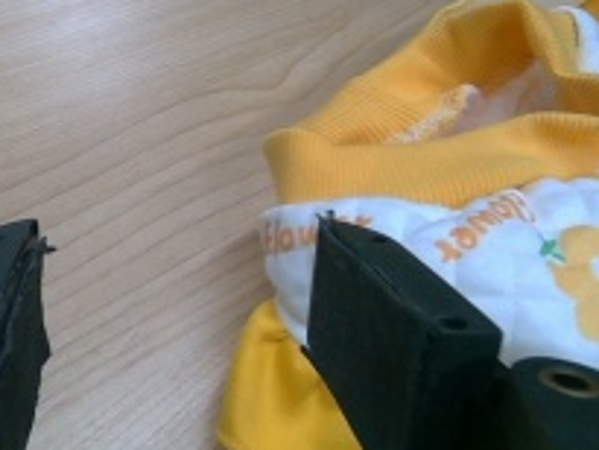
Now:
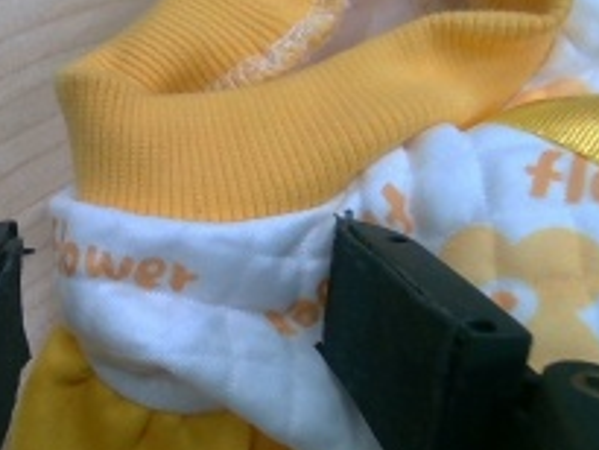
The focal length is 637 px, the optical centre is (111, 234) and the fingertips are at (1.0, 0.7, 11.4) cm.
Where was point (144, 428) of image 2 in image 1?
[322, 377]
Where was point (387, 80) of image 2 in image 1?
[501, 150]
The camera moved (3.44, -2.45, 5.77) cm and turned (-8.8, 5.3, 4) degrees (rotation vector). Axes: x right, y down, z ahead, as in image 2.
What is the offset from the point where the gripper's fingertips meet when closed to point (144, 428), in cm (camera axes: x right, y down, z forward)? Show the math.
In image 1: (322, 377)
Lens distortion: small
Without the rotation = (322, 377) rotated by (8.8, -5.3, -4) degrees = (260, 262)
Parallax in y = 262 - 428 = -166 px
Pixels from centre = 262 - 234 = 28 px
Depth = (focal length * move down - pixels from centre * move ahead) / parallax = (637 * (-2.45) - 28 * 5.77) / (-166) = (-1560.65 - 161.56) / (-166) = -1722.21 / (-166) = 10.4 cm
Right of the camera = (x - centre x) * depth / focal length = (144 - 111) * 10.4 / 637 = 0.5 cm
Down from the camera = (y - centre y) * depth / focal length = (428 - 234) * 10.4 / 637 = 3.2 cm
Offset = (right, down, depth) - fingertips = (0.5, 3.2, 10.4) - (1.0, 0.7, 11.4) = (-0.5, 2.5, -1.0) cm
Between the fingers? no
